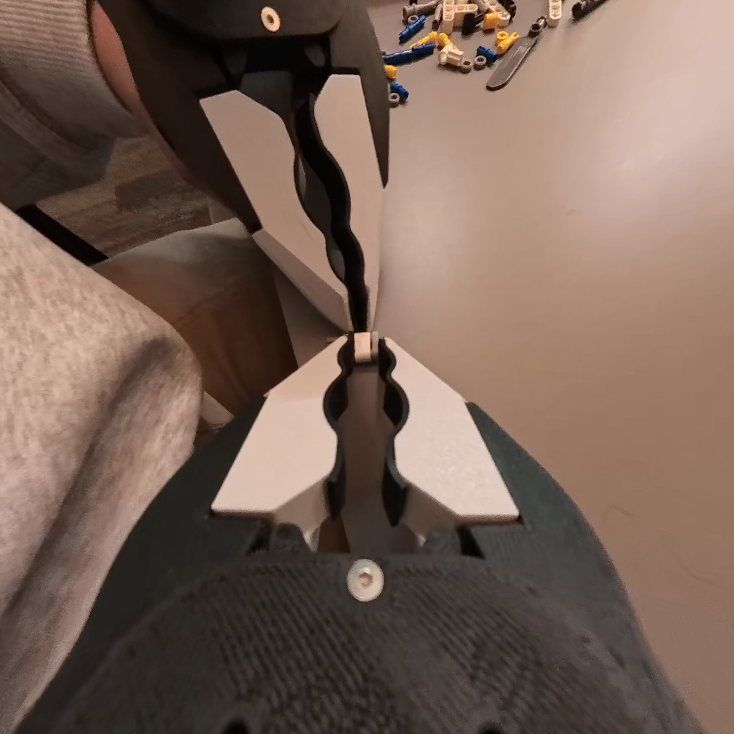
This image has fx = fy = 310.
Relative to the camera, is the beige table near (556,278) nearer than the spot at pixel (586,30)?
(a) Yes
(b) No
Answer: (a) Yes
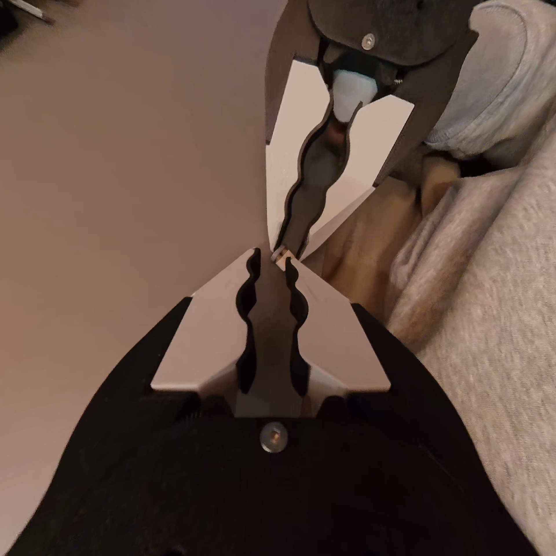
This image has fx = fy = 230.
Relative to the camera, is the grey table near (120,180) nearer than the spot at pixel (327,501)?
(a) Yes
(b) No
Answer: (b) No
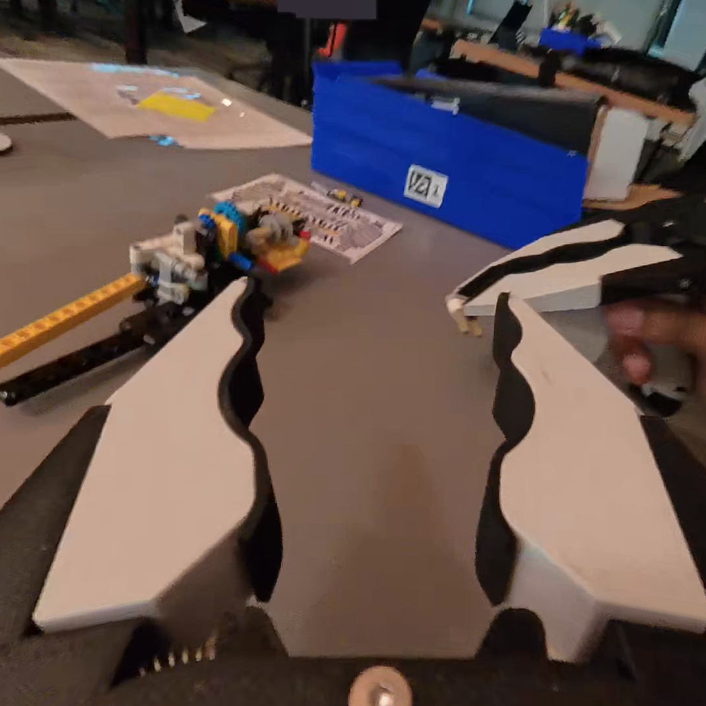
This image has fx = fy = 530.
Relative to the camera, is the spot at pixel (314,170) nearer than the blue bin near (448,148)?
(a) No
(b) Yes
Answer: (a) No
